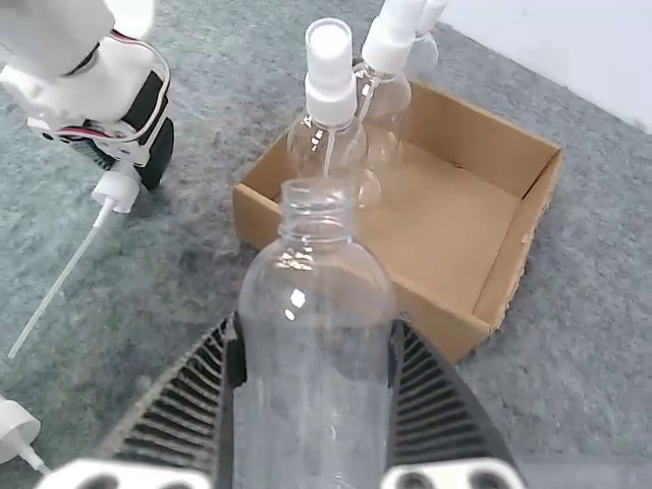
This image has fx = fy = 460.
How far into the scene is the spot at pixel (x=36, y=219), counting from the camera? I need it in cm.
Maybe 29.0 centimeters.
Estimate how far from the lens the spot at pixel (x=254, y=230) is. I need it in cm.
Maybe 27.6 centimeters.
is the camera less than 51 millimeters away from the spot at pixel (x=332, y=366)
No
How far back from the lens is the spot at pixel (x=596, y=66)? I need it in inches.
It's roughly 15.3 inches from the lens.
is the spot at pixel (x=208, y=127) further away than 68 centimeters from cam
No
